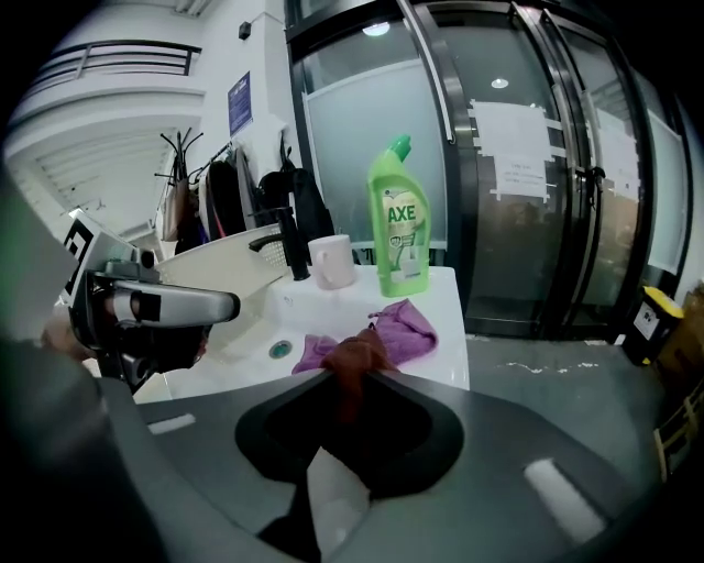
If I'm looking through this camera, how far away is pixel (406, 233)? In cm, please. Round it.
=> 22 centimetres.
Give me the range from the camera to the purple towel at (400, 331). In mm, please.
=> 178 millimetres.
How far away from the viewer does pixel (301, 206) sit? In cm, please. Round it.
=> 62 centimetres.
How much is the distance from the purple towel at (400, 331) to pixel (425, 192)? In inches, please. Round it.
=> 40 inches.
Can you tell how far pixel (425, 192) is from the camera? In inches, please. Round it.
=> 35 inches.
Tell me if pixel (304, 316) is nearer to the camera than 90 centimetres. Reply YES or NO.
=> YES.
